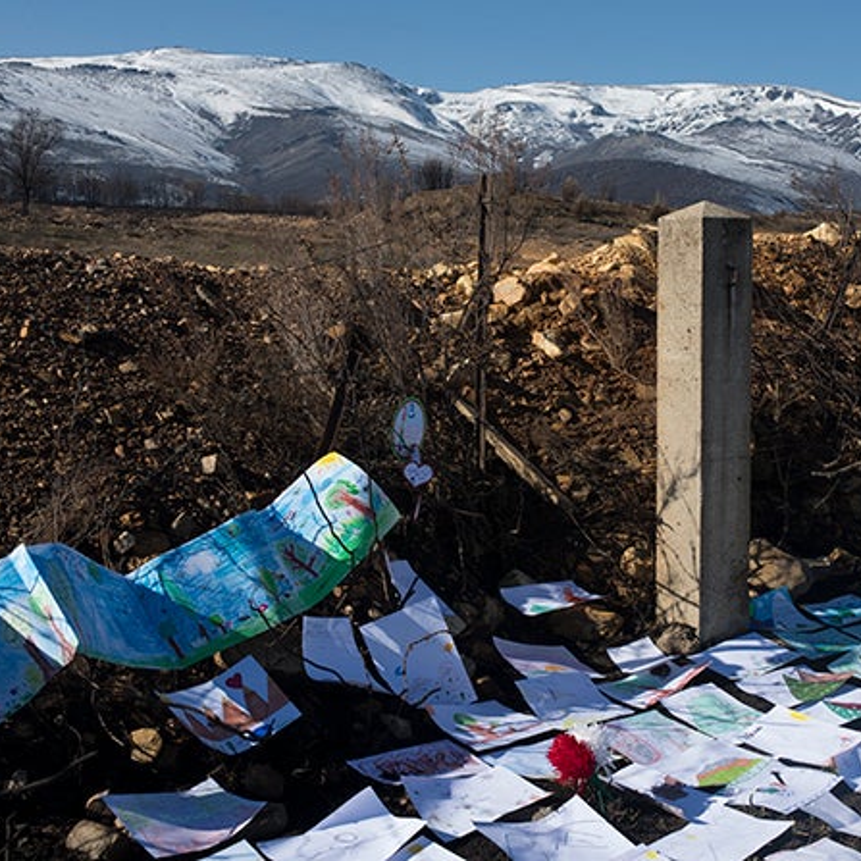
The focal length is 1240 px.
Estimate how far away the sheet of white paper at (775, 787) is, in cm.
378.3
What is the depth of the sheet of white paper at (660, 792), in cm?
378.0
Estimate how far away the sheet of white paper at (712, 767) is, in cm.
394.9
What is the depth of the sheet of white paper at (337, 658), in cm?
438.7
